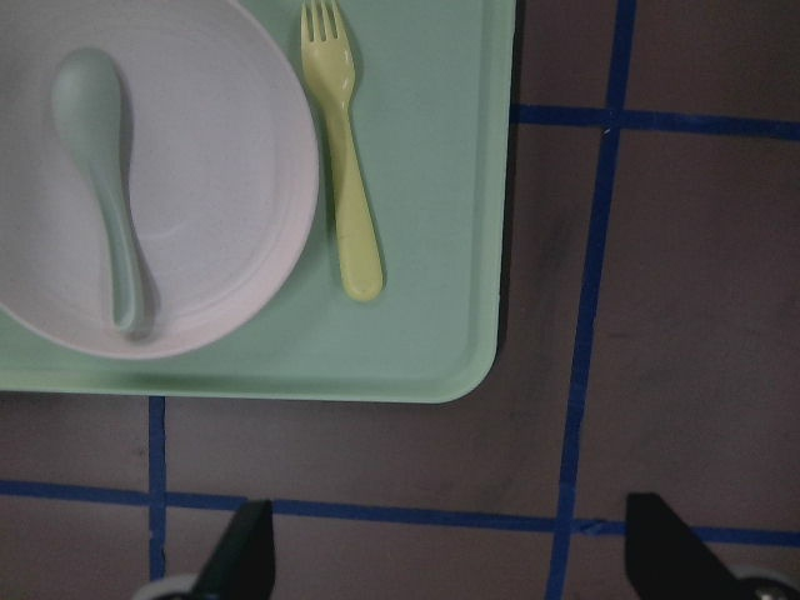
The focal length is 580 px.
<question>40 cm forward along the gripper axis — would that still leave it short of the plate at <220, 169>?</question>
<answer>nope</answer>
<question>Do I correct left or right to get aligned with the plate at <220, 169>?</question>
<answer>left</answer>
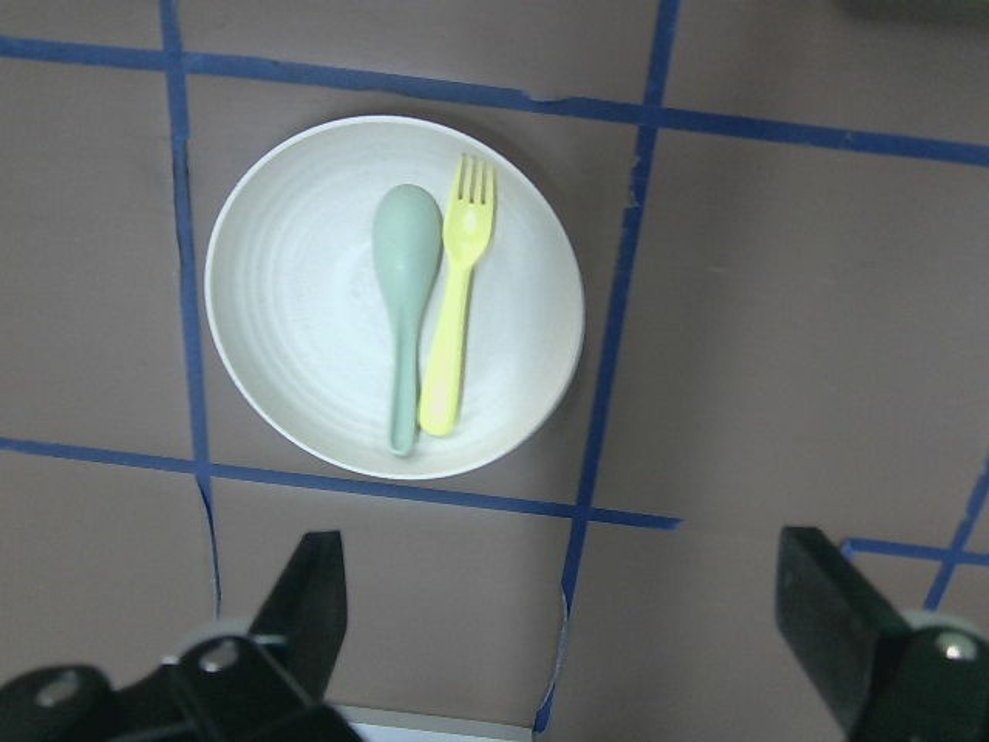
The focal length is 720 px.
<question>10 cm forward along the gripper axis — would that still leave it short of the spoon at <407, 217>?</question>
<answer>yep</answer>
<question>Do I correct left or right to get aligned with the spoon at <407, 217>?</question>
<answer>left</answer>
